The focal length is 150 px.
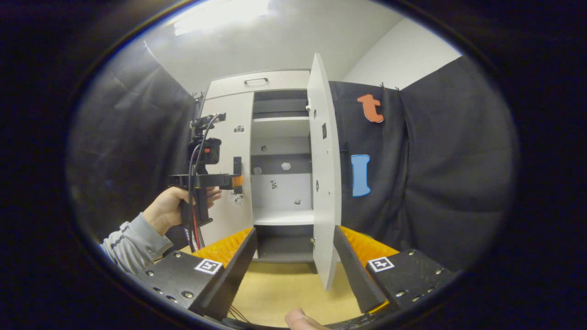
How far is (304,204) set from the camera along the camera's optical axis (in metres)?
0.778

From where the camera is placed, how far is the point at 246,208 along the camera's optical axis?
1.589 ft

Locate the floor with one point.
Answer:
(284,284)

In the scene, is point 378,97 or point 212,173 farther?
point 378,97

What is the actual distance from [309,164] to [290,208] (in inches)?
11.11

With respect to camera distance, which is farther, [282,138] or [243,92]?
[282,138]

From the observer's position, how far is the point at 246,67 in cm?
163.5

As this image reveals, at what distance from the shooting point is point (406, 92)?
2.360 feet

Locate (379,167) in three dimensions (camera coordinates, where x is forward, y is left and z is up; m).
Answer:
(0.812, -0.526, 0.008)

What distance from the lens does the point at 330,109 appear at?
0.931ft

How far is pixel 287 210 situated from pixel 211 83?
83.2cm

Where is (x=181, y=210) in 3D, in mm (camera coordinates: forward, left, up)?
(224, 230, -96)

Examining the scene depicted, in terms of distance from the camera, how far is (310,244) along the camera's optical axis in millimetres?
636

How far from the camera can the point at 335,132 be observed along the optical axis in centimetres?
28.1

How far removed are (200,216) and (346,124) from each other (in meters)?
0.882

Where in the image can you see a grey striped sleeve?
[130, 245]

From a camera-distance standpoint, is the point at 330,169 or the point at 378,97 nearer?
the point at 330,169

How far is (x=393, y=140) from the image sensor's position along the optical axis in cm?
77.3

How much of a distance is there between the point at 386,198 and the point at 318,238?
0.640 meters
